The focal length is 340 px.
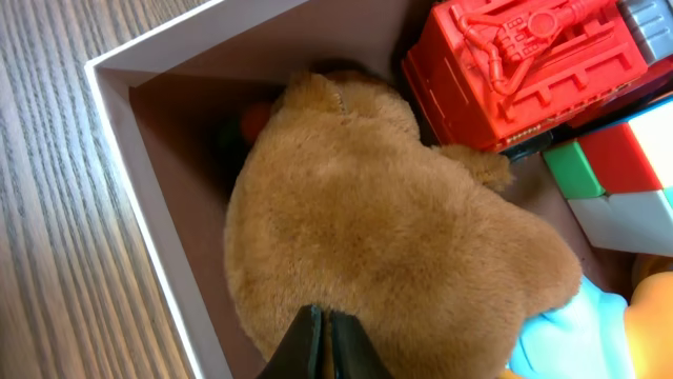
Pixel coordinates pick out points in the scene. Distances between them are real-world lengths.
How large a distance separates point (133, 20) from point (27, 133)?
0.261 feet

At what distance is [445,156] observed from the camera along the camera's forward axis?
104mm

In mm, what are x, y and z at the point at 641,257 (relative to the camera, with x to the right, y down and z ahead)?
(124, 28, 136)

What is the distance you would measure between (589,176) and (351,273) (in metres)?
0.113

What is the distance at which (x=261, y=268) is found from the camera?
0.273ft

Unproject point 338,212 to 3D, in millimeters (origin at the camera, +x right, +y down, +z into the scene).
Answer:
(1, 6, 82)

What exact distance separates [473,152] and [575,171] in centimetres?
6.7

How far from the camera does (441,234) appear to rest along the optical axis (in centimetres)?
7.9

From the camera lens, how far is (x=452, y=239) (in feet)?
0.260

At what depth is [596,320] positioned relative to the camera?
10.6 cm

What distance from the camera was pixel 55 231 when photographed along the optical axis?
0.559 feet

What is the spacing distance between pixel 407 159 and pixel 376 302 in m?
0.036

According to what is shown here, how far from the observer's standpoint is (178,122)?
113 millimetres

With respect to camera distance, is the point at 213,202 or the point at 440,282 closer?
the point at 440,282

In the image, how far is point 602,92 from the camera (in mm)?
93

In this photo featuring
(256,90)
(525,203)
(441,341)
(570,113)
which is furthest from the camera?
(525,203)

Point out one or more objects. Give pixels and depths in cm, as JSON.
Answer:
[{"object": "red plastic toy", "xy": [514, 63], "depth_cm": 8.9}, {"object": "brown plush toy", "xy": [389, 232], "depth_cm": 8.0}]

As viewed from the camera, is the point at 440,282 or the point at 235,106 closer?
the point at 440,282
